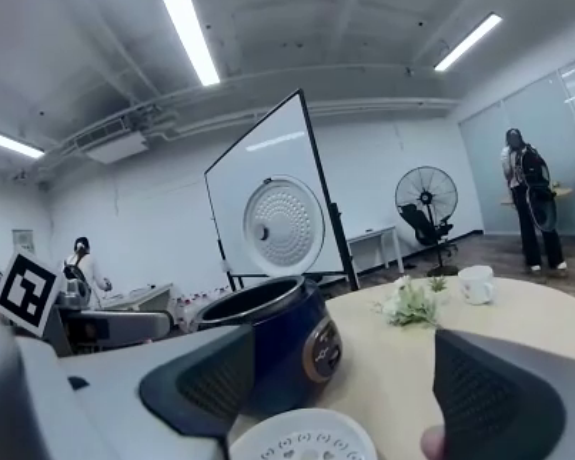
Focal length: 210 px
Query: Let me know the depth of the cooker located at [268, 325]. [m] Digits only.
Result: 0.32
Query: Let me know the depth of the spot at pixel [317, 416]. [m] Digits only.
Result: 0.27
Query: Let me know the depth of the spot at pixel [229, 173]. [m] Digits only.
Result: 1.48
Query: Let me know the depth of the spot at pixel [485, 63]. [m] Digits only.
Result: 2.00
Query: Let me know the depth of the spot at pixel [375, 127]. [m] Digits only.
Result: 3.30
